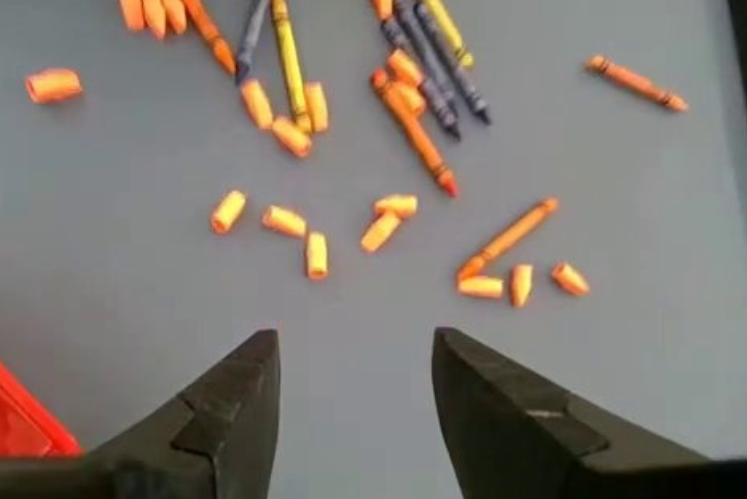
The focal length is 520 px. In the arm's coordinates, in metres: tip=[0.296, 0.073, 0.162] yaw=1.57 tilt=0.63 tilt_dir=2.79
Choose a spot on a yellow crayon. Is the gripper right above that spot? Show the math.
Yellow crayon: pixel (282, 21)
Where the gripper would land: (248, 379)
Error right in the image ~ 0.013 m
Error up in the image ~ 0.207 m
Image right, in the arm's axes = (cos(yaw), sin(yaw)) = (cos(1.57), sin(1.57)) = (0.001, 1.000)
Image up, in the arm's axes = (-sin(yaw), cos(yaw)) = (-1.000, 0.001)
Move = error right * image right + error up * image up = 0.013 * (0.001, 1.000) + 0.207 * (-1.000, 0.001) = (-0.207, 0.013) m
Target = tip + move = (0.296, 0.073) + (-0.207, 0.013) = (0.089, 0.086) m
Distance to move = sqrt((-0.207)**2 + 0.013**2) = 0.207 m
Lined up (within 0.02 m)? 0.207 >= 0.02, so no
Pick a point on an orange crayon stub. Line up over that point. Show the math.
Orange crayon stub: pixel (51, 85)
Where the gripper would land: (248, 379)
Error right in the image ~ -0.106 m
Error up in the image ~ 0.143 m
Image right, in the arm's axes = (cos(yaw), sin(yaw)) = (cos(1.57), sin(1.57)) = (0.001, 1.000)
Image up, in the arm's axes = (-sin(yaw), cos(yaw)) = (-1.000, 0.001)
Move = error right * image right + error up * image up = -0.106 * (0.001, 1.000) + 0.143 * (-1.000, 0.001) = (-0.143, -0.106) m
Target = tip + move = (0.296, 0.073) + (-0.143, -0.106) = (0.153, -0.033) m
Distance to move = sqrt((-0.143)**2 + (-0.106)**2) = 0.178 m
Lined up to begin with (within 0.02 m)? 0.178 >= 0.02, so no
